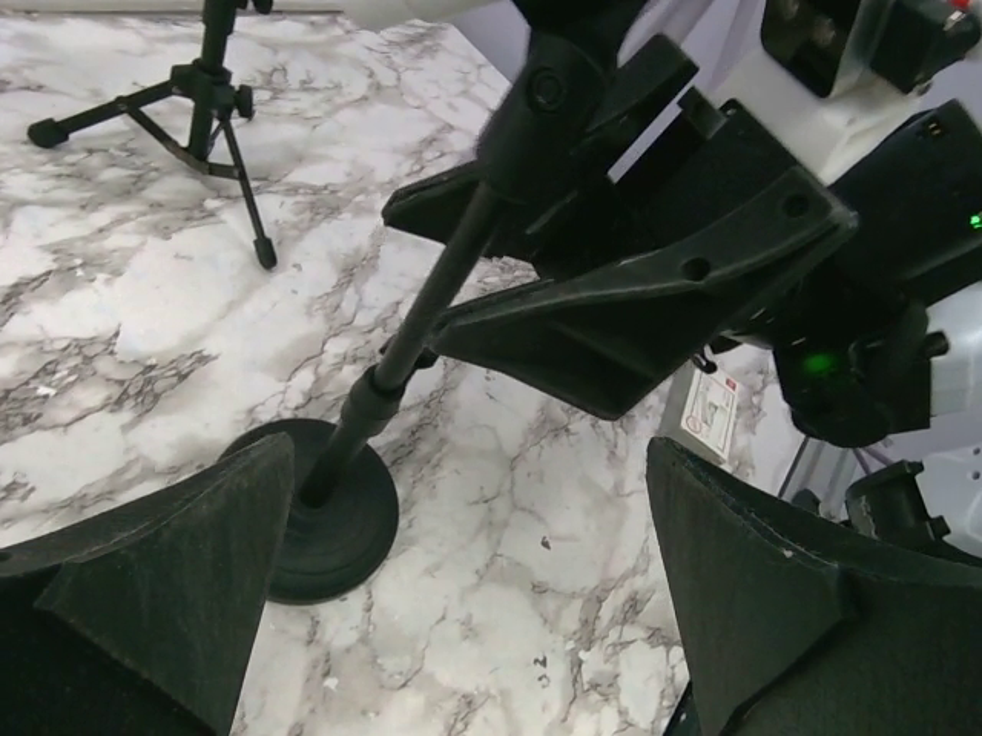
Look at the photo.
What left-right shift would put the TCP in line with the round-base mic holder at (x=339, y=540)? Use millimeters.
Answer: 83mm to the left or so.
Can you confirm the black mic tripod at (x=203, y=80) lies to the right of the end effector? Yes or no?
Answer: no
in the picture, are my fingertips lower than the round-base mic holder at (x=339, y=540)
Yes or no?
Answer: No.
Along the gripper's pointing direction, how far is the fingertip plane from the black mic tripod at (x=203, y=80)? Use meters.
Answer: That'd be 0.315m.
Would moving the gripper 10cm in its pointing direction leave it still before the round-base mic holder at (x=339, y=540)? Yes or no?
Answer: no
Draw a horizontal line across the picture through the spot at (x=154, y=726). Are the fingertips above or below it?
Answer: The fingertips appear above the spot at (x=154, y=726) in the picture.
